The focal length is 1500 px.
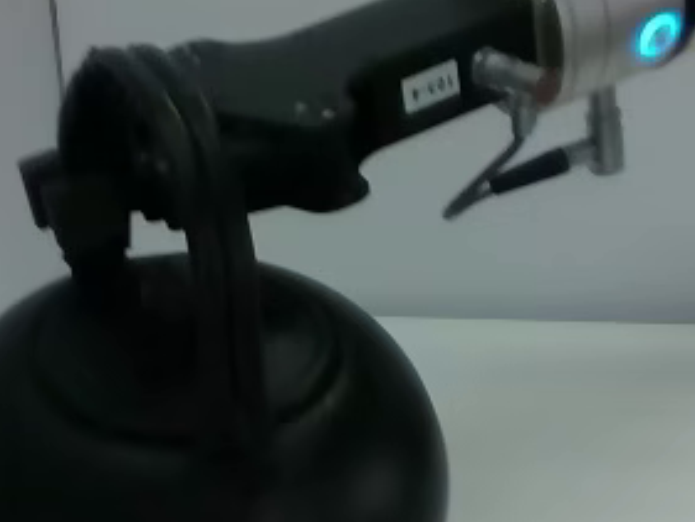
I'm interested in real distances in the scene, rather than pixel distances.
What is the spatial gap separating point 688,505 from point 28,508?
0.360m

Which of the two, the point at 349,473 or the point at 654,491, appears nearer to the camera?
the point at 349,473

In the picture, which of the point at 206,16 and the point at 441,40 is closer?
the point at 441,40

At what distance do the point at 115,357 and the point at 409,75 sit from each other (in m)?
0.103

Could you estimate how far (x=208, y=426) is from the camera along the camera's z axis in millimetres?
332

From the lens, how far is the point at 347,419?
346mm

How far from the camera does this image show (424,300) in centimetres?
87.2

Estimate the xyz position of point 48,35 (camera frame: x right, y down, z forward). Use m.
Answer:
(-0.169, -0.127, 0.853)

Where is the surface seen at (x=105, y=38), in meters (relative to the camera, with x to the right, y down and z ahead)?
(-0.137, -0.126, 0.858)

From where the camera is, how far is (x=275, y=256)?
2.889ft

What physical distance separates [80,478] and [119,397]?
2.1cm

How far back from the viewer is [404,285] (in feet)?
2.857

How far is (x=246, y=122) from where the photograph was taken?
34.6cm

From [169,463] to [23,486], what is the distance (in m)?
0.034

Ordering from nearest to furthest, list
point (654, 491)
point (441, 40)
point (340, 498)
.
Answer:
point (340, 498) < point (441, 40) < point (654, 491)

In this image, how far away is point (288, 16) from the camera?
0.832 metres

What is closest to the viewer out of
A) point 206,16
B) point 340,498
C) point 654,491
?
point 340,498

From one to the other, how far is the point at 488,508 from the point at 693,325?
246 mm

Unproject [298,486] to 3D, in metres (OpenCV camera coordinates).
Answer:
(-0.011, 0.050, 0.333)

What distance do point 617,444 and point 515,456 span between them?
4.6cm

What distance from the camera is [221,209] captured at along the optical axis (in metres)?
0.329

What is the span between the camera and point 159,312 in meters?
0.356

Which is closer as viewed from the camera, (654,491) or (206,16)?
(654,491)
